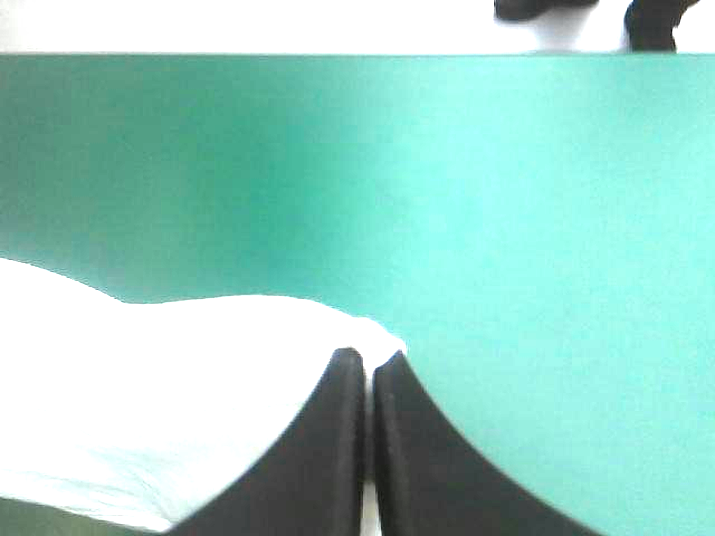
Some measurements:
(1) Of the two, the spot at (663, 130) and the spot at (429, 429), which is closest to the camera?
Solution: the spot at (429, 429)
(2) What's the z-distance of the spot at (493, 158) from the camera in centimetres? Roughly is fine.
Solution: 51 cm
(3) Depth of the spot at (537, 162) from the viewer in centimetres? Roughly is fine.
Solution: 50 cm
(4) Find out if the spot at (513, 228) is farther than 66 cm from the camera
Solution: no
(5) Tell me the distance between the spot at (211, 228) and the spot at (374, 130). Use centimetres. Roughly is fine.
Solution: 18 cm
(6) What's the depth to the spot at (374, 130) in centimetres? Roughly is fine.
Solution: 54 cm
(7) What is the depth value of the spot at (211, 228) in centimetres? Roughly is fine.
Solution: 52 cm
